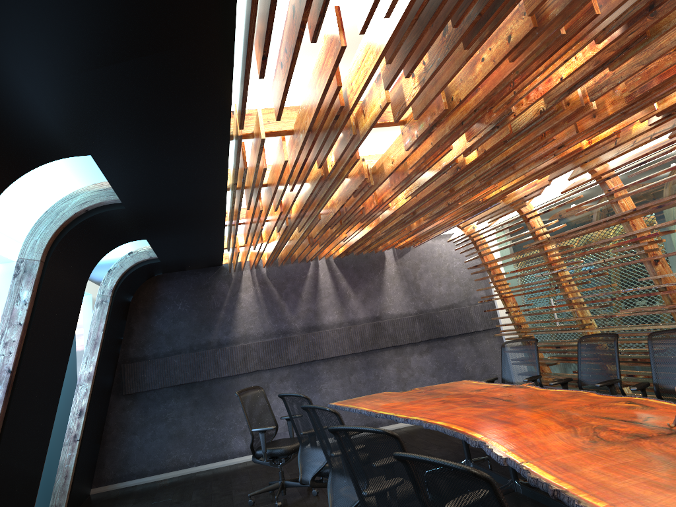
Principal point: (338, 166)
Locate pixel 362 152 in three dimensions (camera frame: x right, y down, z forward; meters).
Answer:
(0.28, -0.16, 6.47)

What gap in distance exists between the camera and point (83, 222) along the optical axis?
16.5ft

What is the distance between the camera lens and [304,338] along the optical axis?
31.8 ft

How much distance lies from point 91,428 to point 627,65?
7.80 metres

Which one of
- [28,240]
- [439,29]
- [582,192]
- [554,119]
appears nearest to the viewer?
[439,29]

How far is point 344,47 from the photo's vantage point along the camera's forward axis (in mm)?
2565

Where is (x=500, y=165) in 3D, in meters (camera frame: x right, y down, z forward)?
(1.49, -0.01, 5.31)

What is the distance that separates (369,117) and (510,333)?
625 cm

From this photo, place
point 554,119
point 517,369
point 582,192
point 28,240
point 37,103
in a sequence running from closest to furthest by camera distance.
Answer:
point 37,103 → point 554,119 → point 28,240 → point 517,369 → point 582,192

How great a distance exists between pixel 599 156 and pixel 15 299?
213 inches

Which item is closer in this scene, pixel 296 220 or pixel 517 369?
pixel 296 220

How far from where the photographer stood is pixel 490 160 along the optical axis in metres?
5.04

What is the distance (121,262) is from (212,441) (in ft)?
10.9

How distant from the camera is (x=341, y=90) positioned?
326 cm

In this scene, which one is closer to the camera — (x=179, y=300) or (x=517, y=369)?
(x=517, y=369)

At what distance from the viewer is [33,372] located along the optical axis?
4921mm

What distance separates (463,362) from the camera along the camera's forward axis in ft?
33.2

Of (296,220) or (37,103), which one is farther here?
(296,220)

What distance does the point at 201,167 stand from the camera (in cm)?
430

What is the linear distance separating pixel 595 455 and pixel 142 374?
7.54 metres

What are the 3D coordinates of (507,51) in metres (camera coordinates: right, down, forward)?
(0.86, -0.58, 2.92)

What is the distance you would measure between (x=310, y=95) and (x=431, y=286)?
7.76 meters

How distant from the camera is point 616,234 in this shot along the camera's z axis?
25.1 ft
